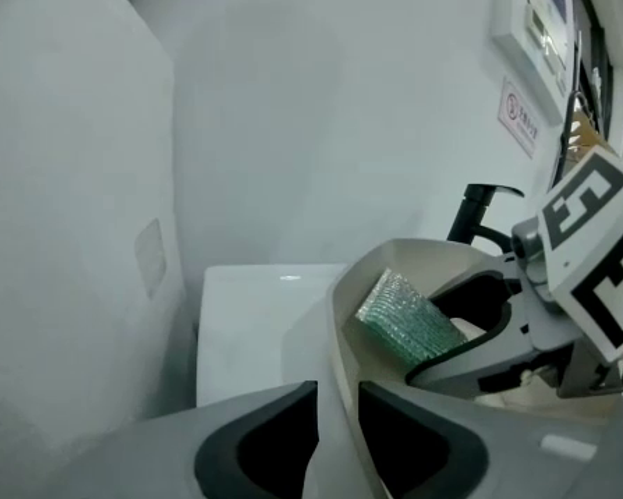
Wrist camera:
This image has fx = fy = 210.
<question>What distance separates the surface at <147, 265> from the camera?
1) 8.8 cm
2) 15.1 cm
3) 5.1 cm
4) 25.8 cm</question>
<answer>2</answer>
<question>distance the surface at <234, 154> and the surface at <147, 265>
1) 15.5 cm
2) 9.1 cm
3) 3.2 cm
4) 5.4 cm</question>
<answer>1</answer>
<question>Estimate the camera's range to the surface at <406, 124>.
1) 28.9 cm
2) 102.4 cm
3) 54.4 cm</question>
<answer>1</answer>
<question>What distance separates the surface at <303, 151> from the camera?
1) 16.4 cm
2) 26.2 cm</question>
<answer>2</answer>
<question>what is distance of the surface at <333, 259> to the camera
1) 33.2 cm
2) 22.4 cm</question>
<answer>1</answer>
